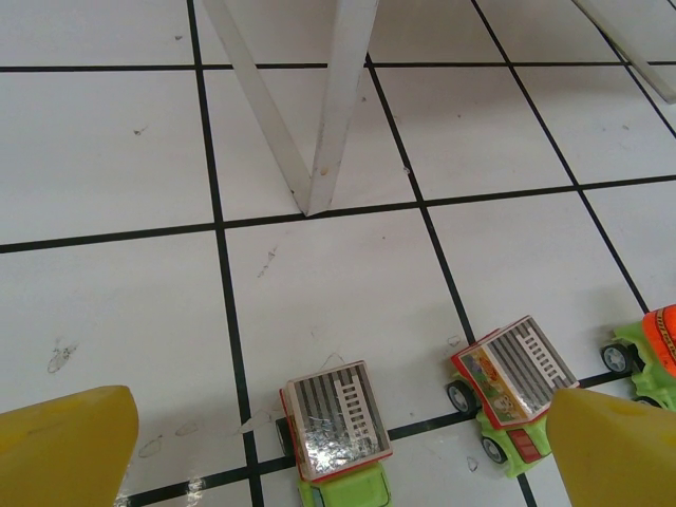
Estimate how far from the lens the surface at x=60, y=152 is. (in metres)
~0.188 metres
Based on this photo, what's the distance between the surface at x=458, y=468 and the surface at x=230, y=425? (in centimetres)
~8.8 centimetres
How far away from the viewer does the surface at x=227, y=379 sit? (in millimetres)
~158 millimetres
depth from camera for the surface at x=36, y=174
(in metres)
~0.181 metres
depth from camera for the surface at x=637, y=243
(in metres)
~0.228 metres
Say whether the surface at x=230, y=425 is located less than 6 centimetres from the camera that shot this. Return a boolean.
false
